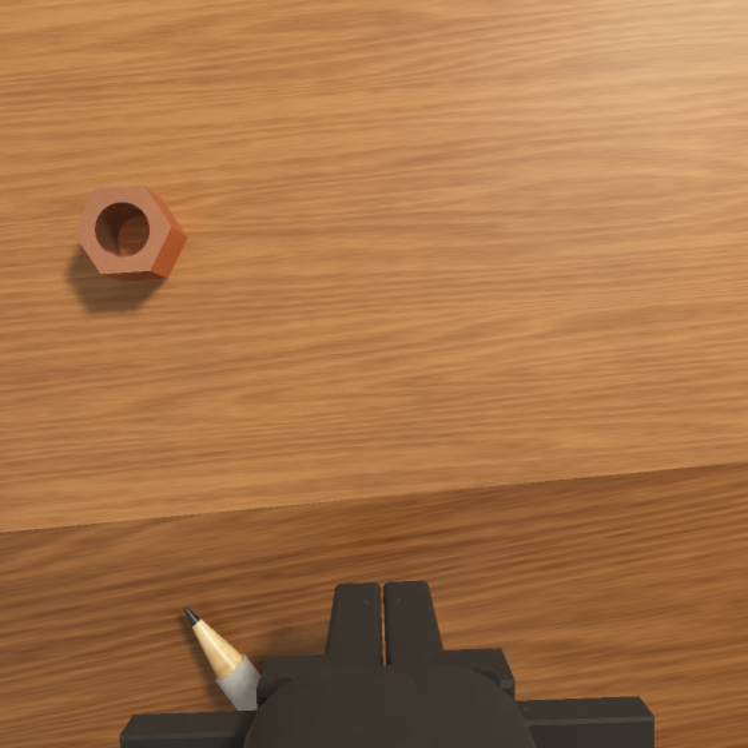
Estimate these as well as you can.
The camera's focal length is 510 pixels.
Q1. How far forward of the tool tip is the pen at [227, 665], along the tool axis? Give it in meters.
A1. I'd say 0.021 meters.

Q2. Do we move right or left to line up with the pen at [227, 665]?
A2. My answer: left.

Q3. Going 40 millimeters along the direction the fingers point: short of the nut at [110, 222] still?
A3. Nope

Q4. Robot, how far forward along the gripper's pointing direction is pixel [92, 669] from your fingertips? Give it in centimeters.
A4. 3.0 centimeters from the fingertips.

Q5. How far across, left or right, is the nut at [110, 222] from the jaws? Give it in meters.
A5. From here, 0.085 meters to the left.

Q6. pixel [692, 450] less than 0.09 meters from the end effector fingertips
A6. Nope

